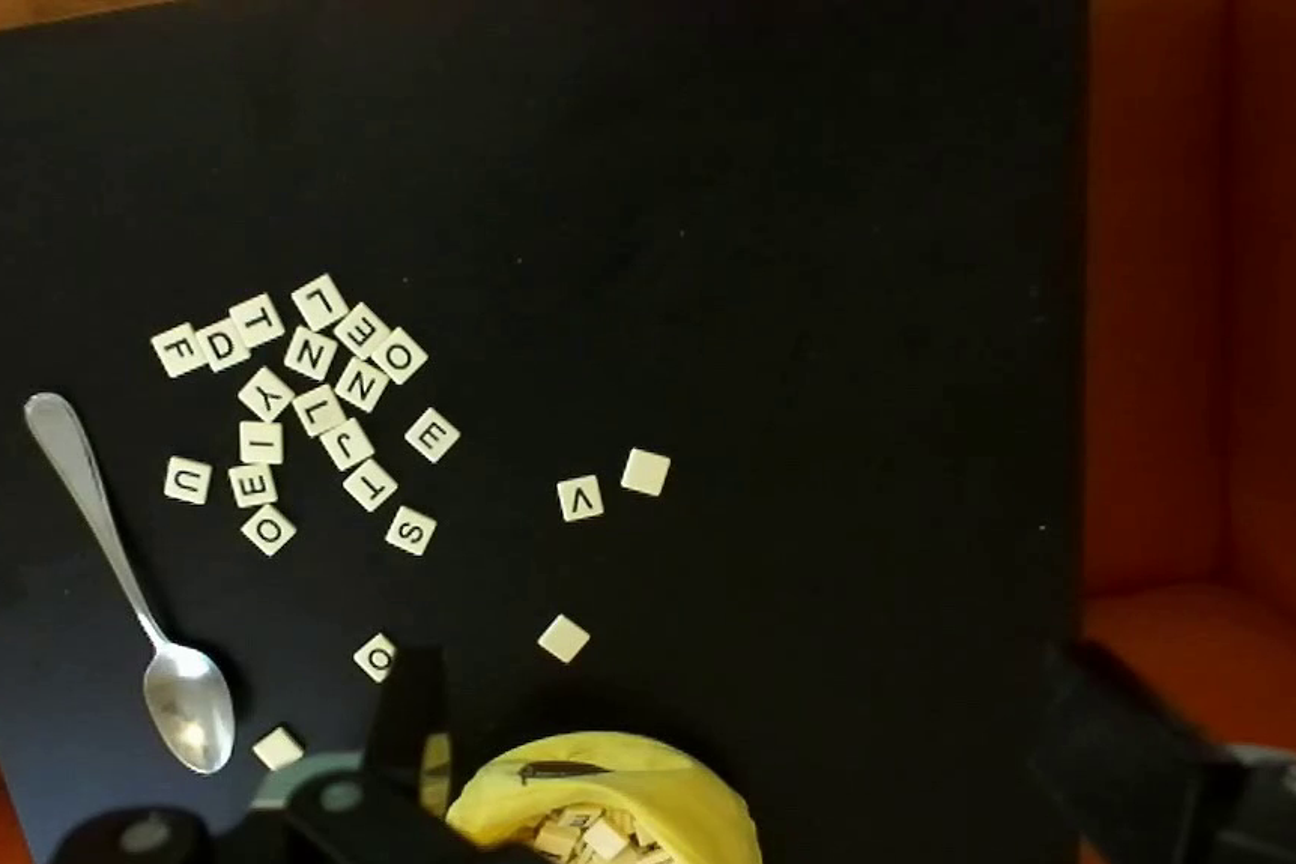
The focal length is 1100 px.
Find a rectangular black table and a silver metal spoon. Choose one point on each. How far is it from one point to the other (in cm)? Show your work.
Rectangular black table: pixel (851, 344), depth ≈ 49.5 cm
Silver metal spoon: pixel (179, 678), depth ≈ 54.3 cm
Gap in the image plane ≈ 35.3 cm
Depth gap = 54.3 - 49.5 = 4.8 cm
Straight-line distance = √(gap in the image plane² + depth gap²) = √(35.3² + 4.8²) = 35.6 cm
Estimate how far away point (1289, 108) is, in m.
0.787
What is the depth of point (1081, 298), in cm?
48.7
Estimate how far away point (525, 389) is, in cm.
50.1
